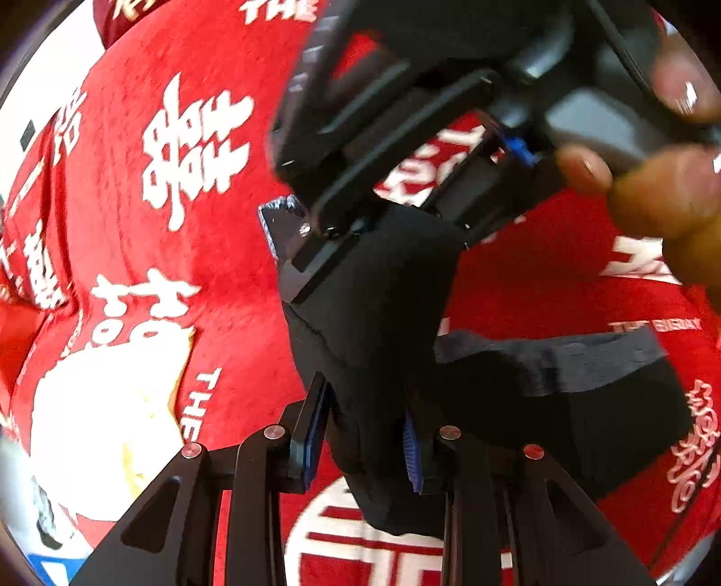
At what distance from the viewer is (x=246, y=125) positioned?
0.255 meters

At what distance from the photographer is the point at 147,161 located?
0.270 meters

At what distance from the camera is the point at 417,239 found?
0.092 m

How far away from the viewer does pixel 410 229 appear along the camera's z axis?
0.091 m

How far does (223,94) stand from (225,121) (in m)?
0.037

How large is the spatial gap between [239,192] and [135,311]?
1.165ft

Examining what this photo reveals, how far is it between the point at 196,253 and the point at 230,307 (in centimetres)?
9.9

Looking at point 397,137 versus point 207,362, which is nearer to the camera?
point 397,137

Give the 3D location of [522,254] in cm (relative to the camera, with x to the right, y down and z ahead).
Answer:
(20.2, -6.5, 30.9)

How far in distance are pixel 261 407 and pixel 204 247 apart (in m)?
0.234

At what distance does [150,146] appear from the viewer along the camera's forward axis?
25.9cm

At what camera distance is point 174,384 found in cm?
29.3

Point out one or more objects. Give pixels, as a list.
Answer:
- dark pants (388, 325)

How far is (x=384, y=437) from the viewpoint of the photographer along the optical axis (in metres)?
0.103

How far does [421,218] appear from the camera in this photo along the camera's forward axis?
0.090 meters

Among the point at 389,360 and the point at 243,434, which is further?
the point at 243,434

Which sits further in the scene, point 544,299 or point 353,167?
point 544,299

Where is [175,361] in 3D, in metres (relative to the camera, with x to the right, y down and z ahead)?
(-0.264, 0.077, 0.320)
